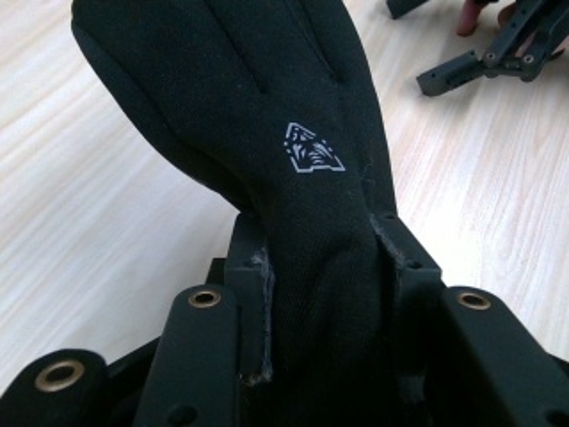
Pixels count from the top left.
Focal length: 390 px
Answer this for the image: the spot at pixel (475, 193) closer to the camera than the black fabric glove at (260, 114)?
No
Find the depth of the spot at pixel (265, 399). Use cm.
8.4
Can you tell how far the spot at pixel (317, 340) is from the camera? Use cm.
8.1
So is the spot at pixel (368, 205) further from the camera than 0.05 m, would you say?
Yes
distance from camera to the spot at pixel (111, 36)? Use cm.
9.0
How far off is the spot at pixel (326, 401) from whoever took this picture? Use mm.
81
